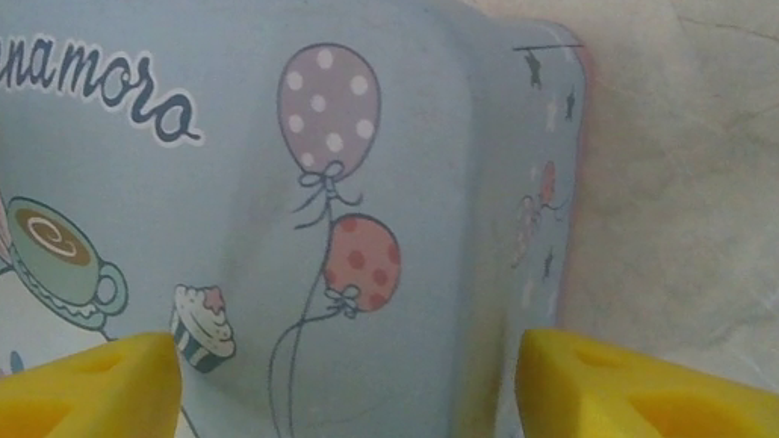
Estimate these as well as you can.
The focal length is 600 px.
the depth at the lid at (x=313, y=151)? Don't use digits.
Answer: Eight centimetres
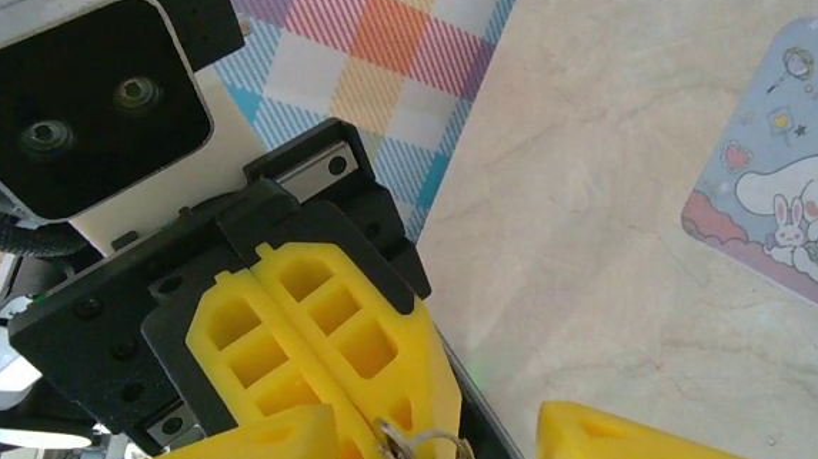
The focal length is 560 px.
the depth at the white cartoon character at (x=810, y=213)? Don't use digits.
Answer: Twenty-seven centimetres
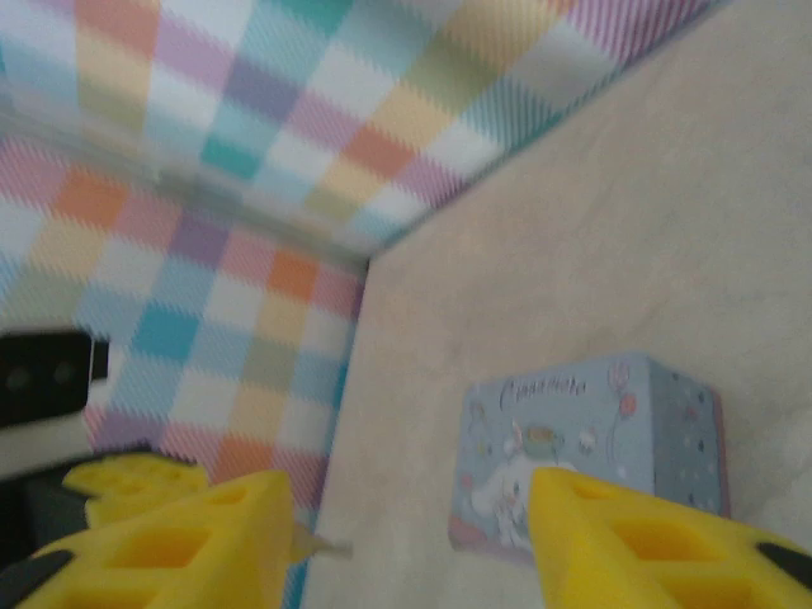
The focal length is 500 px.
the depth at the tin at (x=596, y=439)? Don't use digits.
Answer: Thirty centimetres
